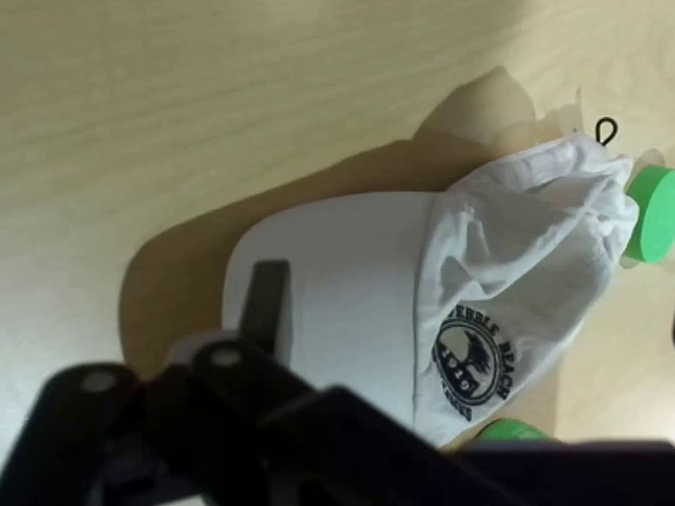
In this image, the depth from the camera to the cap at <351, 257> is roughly 26.8 centimetres.
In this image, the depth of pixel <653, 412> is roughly 64.8 centimetres.
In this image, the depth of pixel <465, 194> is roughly 31.4 centimetres.
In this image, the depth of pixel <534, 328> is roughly 31.2 centimetres.
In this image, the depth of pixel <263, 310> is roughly 13.6 centimetres.
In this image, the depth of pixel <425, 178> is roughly 33.3 centimetres.
